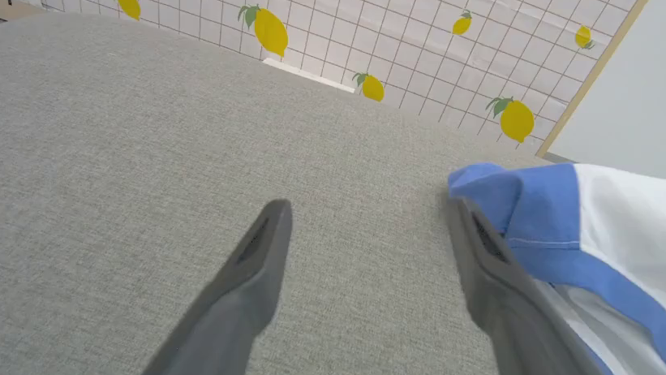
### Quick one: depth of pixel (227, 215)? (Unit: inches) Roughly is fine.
9

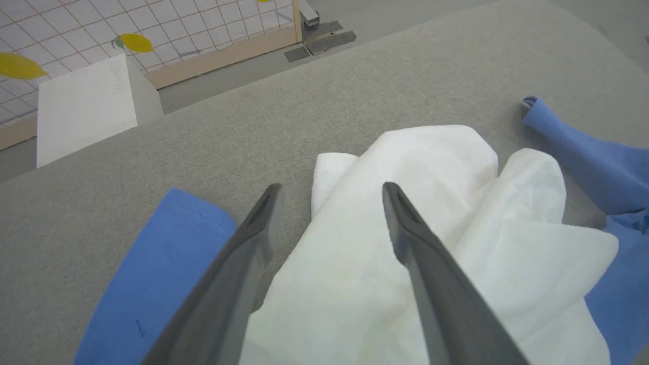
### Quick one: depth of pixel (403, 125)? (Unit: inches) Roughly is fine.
10

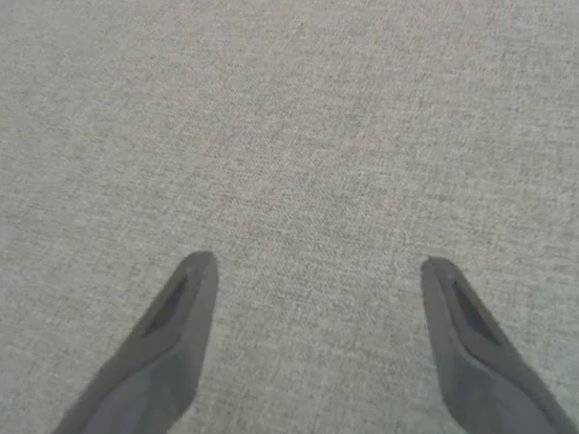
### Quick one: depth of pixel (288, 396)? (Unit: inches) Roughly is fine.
4

